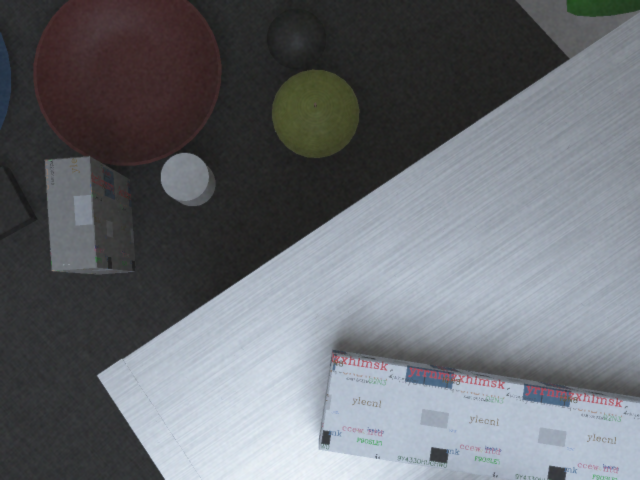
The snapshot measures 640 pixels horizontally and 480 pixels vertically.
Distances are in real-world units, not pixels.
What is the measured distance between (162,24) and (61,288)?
27.6 cm

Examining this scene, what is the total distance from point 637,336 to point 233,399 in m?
0.22

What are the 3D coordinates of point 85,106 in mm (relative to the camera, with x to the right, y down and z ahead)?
(-229, -130, 935)

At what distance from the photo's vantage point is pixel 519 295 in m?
0.51

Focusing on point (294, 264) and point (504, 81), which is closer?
point (294, 264)

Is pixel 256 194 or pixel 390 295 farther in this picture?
pixel 256 194

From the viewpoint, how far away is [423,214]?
0.51 metres

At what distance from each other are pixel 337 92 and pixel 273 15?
13.1 cm

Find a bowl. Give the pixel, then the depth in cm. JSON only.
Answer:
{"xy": [127, 77], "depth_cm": 93.8}

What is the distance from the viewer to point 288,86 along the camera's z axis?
0.88 meters

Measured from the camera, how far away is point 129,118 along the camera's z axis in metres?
0.94

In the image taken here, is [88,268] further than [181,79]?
No

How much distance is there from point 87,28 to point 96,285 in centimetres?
25.0

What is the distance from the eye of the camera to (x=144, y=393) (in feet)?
1.66

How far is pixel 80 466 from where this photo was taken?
0.92 metres

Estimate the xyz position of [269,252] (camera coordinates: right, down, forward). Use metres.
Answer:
(-0.049, 0.012, 0.933)

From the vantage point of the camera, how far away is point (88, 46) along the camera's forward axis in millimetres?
938

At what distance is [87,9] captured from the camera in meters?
0.93
